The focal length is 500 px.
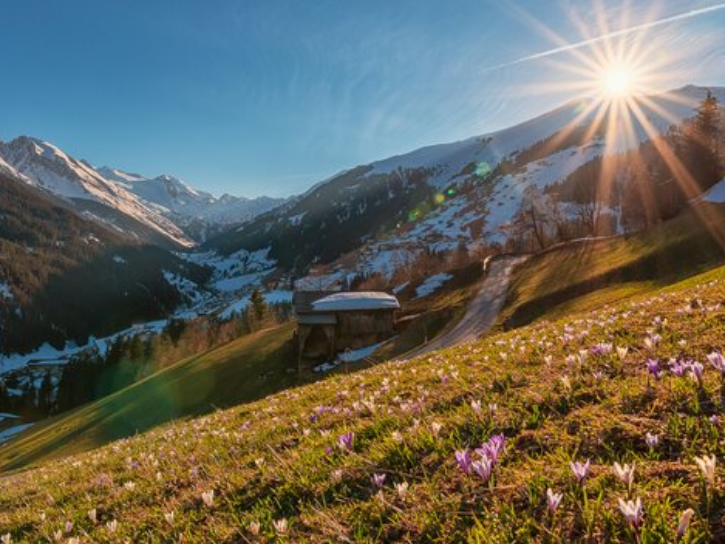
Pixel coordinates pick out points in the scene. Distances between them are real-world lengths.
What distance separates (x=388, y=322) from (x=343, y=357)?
27.2 ft

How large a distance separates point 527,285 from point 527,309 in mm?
10472

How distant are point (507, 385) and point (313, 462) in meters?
2.51

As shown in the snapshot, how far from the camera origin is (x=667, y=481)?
2782 millimetres

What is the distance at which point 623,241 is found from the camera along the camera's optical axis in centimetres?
5430

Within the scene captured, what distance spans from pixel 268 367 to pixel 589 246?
1552 inches

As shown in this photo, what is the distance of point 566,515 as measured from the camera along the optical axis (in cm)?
267

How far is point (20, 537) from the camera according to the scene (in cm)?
594

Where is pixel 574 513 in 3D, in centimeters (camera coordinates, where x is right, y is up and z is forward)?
(109, -125, 263)

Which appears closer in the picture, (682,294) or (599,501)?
(599,501)

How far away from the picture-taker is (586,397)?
4.80 m

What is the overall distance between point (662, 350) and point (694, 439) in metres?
3.13

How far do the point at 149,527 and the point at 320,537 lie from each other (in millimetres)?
2325

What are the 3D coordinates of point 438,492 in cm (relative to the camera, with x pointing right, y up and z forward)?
(50, -149, 338)

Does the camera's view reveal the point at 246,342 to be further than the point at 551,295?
Yes

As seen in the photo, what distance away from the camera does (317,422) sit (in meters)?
7.18

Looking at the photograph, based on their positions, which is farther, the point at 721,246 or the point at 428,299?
the point at 428,299

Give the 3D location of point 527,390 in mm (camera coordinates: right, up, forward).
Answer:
(1758, -1272, 5430)

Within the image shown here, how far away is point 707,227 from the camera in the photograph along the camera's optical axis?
1771 inches

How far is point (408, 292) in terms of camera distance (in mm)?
77716

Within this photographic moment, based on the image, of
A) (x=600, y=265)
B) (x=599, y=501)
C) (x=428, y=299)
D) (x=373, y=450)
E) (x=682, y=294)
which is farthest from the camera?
(x=428, y=299)

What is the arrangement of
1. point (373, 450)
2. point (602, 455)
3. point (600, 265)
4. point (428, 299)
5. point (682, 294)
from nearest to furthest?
1. point (602, 455)
2. point (373, 450)
3. point (682, 294)
4. point (600, 265)
5. point (428, 299)

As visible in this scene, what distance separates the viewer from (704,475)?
2533 millimetres
